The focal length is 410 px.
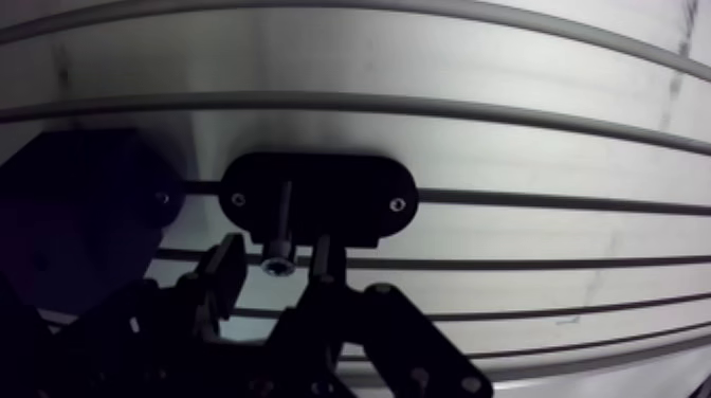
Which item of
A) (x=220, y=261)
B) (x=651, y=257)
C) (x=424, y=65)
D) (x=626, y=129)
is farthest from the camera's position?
(x=651, y=257)

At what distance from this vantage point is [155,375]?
82 mm

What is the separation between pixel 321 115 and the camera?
19.2 cm

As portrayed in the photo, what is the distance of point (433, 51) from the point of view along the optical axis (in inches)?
6.83

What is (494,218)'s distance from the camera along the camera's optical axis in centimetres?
22.7

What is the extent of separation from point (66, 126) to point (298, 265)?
166 mm

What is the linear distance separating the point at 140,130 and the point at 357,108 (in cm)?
11.6

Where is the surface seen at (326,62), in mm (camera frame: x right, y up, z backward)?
(-11, 67, -176)

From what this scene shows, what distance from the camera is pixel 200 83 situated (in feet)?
0.59

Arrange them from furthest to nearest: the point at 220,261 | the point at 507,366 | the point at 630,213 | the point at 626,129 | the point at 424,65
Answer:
the point at 507,366 → the point at 630,213 → the point at 626,129 → the point at 424,65 → the point at 220,261

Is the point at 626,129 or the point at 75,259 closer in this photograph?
the point at 75,259

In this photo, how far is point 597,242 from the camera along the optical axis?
240mm

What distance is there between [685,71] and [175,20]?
28.5 centimetres

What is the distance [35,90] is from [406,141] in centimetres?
21.4

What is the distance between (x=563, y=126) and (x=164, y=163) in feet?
0.71

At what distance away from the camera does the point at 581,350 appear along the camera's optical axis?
1.029 feet

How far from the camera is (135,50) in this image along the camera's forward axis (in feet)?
0.55

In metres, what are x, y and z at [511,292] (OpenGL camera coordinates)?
(0.111, -0.057, -0.263)

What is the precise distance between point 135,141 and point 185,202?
0.05 metres

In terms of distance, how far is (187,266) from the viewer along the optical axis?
0.24 metres

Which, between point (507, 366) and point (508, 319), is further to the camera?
point (507, 366)

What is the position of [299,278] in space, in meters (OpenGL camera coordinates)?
(-0.032, -0.043, -0.251)

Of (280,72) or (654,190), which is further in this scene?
(654,190)
